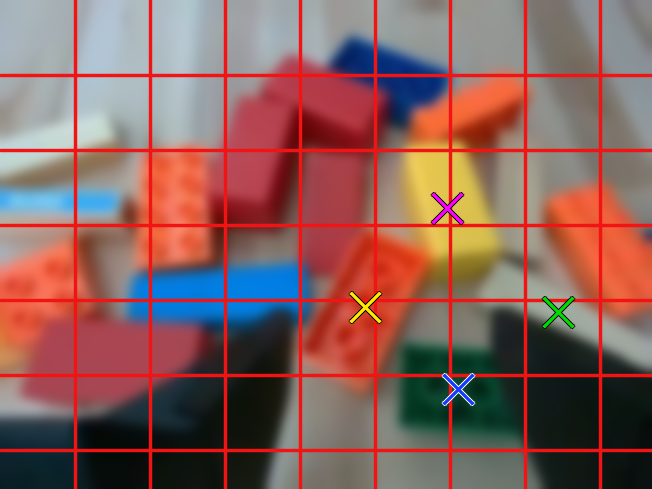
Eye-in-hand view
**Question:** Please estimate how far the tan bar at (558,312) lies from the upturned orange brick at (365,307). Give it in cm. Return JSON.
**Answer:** {"result_cm": 8.4}

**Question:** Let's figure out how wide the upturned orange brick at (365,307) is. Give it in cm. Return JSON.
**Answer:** {"result_cm": 3.2}

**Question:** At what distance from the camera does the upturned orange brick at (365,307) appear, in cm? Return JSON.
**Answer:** {"result_cm": 19.2}

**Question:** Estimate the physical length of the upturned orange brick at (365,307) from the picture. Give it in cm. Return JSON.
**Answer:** {"result_cm": 6.5}

